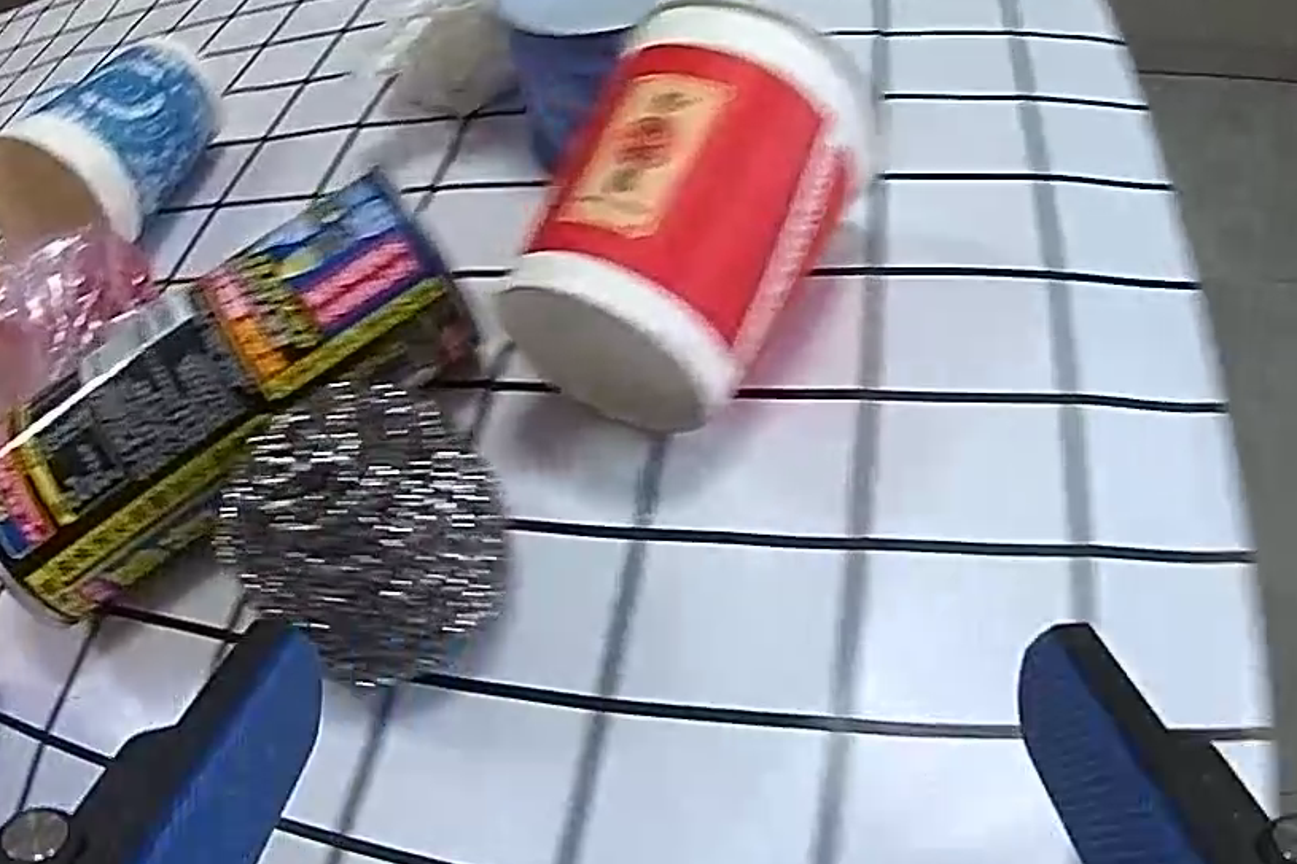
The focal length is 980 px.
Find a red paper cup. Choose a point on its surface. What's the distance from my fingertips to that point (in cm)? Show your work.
Where the fingertips would meet: at (672, 638), depth ≈ 12.9 cm
Red paper cup: at (713, 171), depth ≈ 19.2 cm
Ahead = object depth - fingertip depth = 19.2 - 12.9 = 6.3 cm
Right of the fingertips ≈ 0.9 cm
Down from the fingertips ≈ -7.6 cm
Total distance = √(ahead² + right² + down²) = √(6.3² + 0.9² + (-7.6)²) = 9.9 cm
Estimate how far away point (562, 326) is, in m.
0.20
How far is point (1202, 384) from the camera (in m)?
0.20
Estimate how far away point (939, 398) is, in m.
0.21
